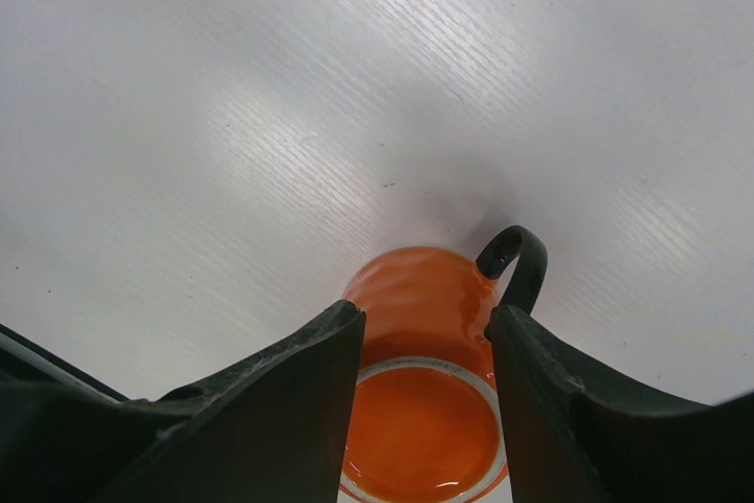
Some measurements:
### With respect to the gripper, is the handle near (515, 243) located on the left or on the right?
right

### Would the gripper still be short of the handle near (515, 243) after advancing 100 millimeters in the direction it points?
no

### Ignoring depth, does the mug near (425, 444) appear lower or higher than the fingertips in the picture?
lower

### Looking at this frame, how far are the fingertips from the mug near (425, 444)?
roughly 48 millimeters

